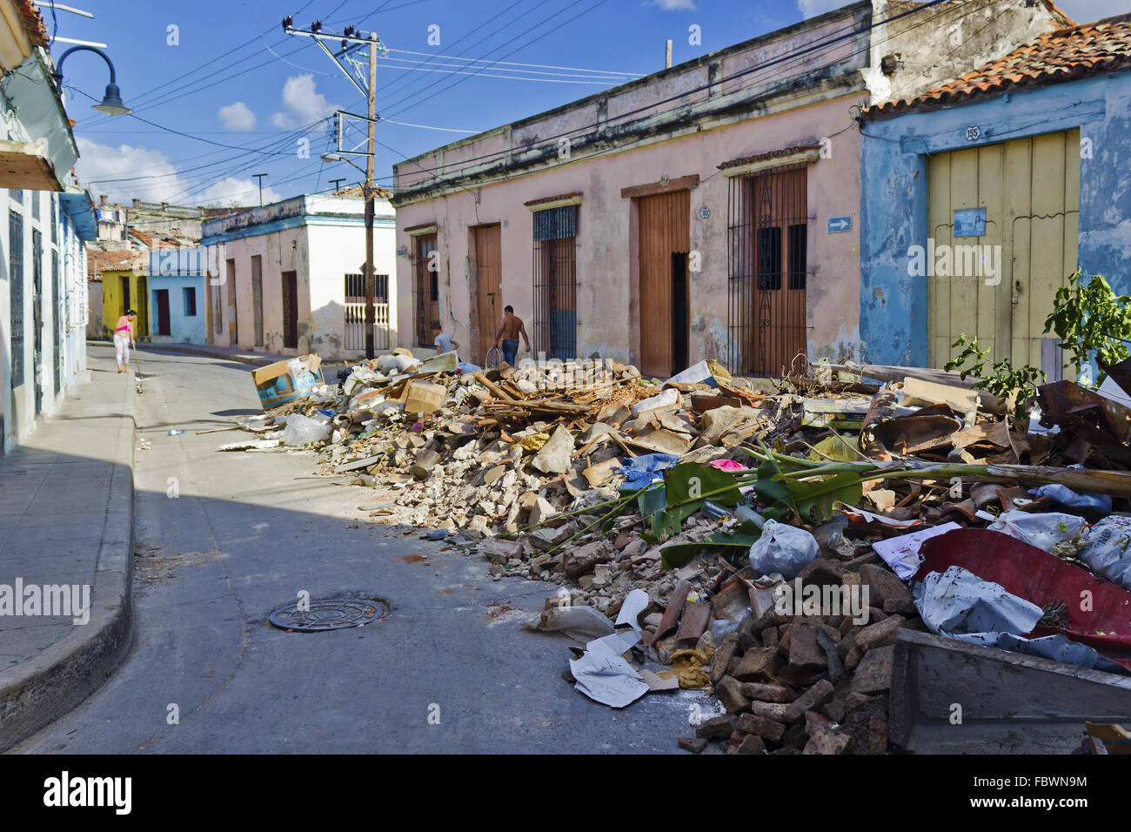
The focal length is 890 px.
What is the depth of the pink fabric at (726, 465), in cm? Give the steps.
Opposite edges: (709, 465), (747, 466)
Physical span ≈ 29.1 cm
Span in pixels = √((747 − 709)² + (466 − 465)²) = 38 px
Depth = focal length × physical span / span in pixels = 890 × 29.1 / 38 = 681.6 cm
